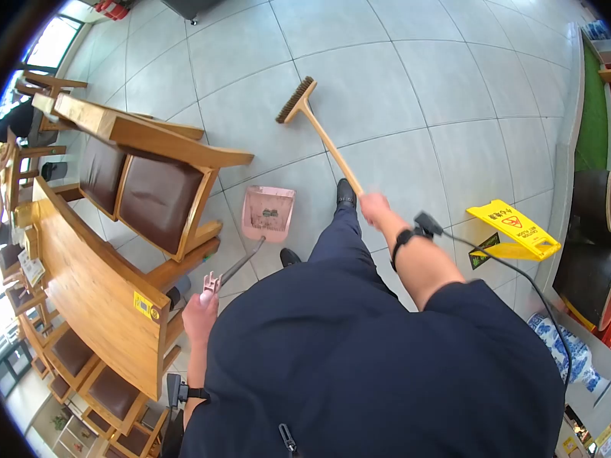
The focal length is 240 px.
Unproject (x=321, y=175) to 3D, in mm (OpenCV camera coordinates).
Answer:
(84, -285, 1232)

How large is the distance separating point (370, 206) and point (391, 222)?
3.46 inches

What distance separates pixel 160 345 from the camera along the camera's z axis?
2.134 feet

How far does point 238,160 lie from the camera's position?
1.062 meters

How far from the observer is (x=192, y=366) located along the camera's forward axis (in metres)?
0.359

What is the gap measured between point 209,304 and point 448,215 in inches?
52.48

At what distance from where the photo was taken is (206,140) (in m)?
1.237

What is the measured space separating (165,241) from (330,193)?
844 millimetres

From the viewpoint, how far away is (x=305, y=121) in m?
1.170

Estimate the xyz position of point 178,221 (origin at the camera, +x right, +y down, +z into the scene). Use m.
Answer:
(-0.511, -0.036, 0.844)

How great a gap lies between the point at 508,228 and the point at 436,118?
747mm

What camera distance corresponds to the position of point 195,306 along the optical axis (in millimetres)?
434

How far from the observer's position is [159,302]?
23.85 inches

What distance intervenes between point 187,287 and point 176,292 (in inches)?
3.04

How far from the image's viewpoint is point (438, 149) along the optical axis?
3.784 ft

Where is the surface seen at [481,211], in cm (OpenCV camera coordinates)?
(103.0, -12.3, 110.3)

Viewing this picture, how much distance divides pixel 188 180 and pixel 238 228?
0.519 metres

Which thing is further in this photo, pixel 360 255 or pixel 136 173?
pixel 136 173

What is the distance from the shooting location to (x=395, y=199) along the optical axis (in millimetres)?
1231
